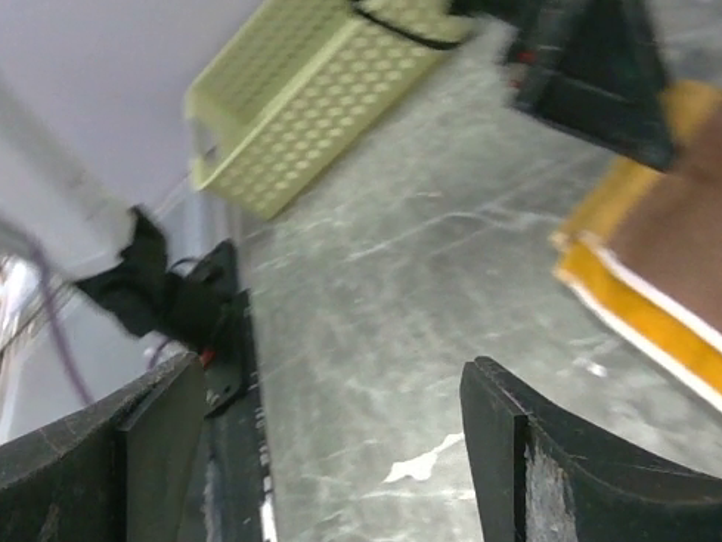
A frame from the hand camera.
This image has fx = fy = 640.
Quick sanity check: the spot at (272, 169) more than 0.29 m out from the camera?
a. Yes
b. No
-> a
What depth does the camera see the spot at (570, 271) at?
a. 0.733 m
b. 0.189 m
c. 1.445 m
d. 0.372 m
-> d
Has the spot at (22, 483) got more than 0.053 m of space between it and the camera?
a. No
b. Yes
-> b
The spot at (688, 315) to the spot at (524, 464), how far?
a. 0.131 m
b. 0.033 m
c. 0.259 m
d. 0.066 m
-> c
